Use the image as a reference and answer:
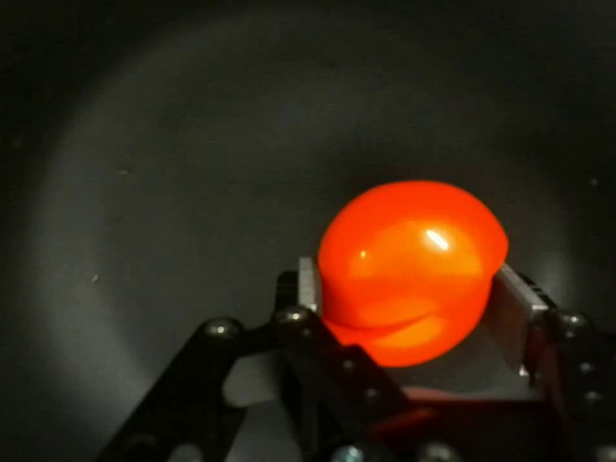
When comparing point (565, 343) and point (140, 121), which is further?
point (140, 121)

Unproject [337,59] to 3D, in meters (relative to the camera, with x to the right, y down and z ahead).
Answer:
(0.012, -0.069, 0.190)

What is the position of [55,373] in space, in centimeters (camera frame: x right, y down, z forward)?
(-11.4, 6.4, 21.3)

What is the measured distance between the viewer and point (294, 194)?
206 millimetres

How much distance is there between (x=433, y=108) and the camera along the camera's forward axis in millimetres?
192

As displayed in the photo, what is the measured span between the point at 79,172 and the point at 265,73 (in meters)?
0.089

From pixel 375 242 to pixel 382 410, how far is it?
0.072m

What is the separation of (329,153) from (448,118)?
0.050 m

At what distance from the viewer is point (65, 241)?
20.9 cm

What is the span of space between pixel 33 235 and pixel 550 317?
0.654 feet

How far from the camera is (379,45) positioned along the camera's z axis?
0.185 meters

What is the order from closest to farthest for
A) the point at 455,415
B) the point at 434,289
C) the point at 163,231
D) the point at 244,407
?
the point at 455,415, the point at 244,407, the point at 434,289, the point at 163,231

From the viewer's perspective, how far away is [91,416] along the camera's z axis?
219mm

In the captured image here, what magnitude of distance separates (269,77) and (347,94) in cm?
3.3

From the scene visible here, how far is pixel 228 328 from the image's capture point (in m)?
0.115

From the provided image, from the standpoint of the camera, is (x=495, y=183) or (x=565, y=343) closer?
(x=565, y=343)

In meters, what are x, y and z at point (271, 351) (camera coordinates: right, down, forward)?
(-0.009, 0.030, 0.117)

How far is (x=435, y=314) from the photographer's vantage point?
153 mm

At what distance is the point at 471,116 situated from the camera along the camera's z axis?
18.9 centimetres

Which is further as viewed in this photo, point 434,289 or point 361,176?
point 361,176

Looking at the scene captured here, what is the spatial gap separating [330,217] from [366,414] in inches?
5.11

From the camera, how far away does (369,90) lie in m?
0.194

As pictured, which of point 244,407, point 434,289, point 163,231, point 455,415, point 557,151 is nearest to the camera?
point 455,415
